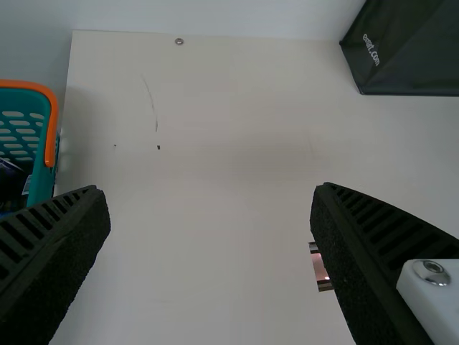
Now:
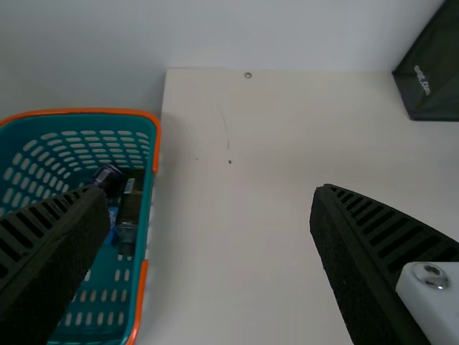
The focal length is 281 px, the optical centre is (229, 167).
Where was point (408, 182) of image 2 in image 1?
[361, 162]
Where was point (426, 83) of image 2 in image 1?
[375, 52]
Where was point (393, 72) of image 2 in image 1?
[340, 43]
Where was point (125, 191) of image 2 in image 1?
[23, 192]
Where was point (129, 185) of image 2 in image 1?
[28, 183]
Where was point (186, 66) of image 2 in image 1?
[100, 29]
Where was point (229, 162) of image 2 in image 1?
[159, 149]
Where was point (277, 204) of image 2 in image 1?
[217, 197]
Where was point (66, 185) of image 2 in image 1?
out of view
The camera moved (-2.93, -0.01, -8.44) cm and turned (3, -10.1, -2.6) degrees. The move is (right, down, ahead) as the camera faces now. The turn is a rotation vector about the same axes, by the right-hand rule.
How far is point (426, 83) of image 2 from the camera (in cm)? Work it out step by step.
In image 1: (375, 52)
Lens distortion: small
Without the rotation = (375, 52) rotated by (-3, 10.1, 2.6) degrees = (447, 65)
Parallax in x = 447 − 426 = 21 px
Pixels from centre = 447 − 229 = 218 px
Depth = (focal length × move right − pixels from centre × move ahead) ÷ parallax = (281 × (-2.93) − 218 × (-8.44)) ÷ 21 = (-823.33 − (-1839.92)) ÷ 21 = 1016.59 ÷ 21 = 48.4 cm
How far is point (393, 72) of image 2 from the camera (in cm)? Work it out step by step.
In image 1: (340, 43)
Lens distortion: small
Without the rotation = (340, 43) rotated by (-3, 10.1, 2.6) degrees = (405, 56)
Parallax in y = 56 − 72 = -16 px
Pixels from centre = 56 − 167 = -111 px
Depth = (focal length × move down − pixels from centre × move ahead) ÷ parallax = (281 × (-0.01) − (-111) × (-8.44)) ÷ (-16) = (-2.81 − 936.84) ÷ (-16) = -939.65 ÷ (-16) = 58.7 cm
